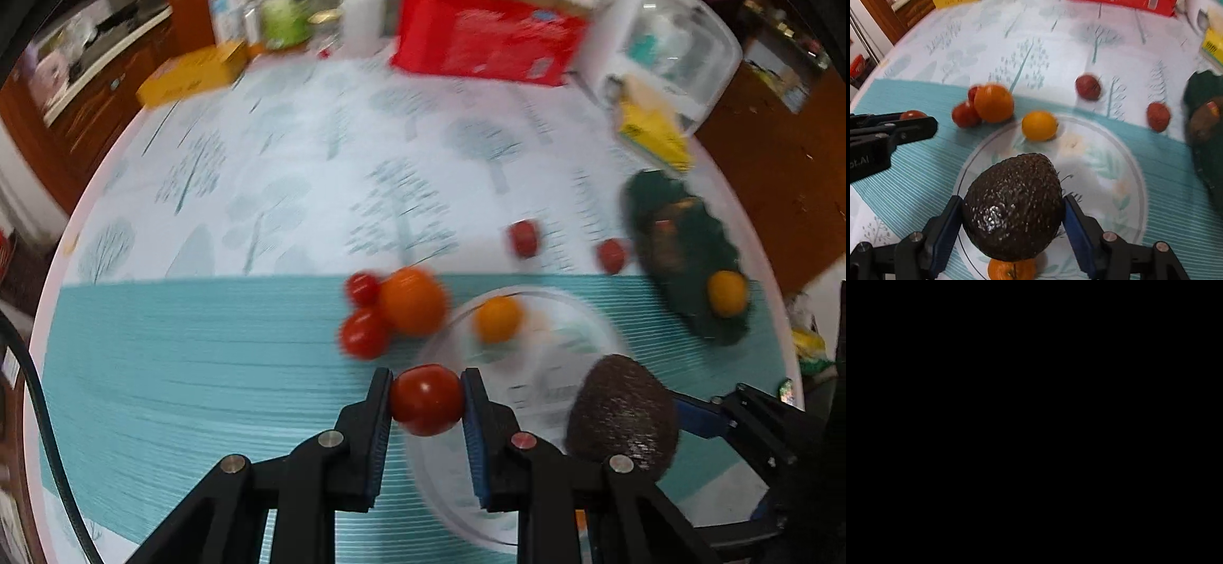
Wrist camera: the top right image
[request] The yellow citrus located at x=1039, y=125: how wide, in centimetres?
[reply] 3.7cm or so.
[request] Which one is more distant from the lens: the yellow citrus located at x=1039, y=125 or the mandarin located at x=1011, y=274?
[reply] I think the yellow citrus.
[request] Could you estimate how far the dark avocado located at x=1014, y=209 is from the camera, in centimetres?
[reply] About 9.4cm from the camera.
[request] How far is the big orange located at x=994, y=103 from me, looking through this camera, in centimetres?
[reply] Somewhere near 19.8cm.
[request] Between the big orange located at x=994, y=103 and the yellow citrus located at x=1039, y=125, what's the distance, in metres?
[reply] Straight line: 0.053m.
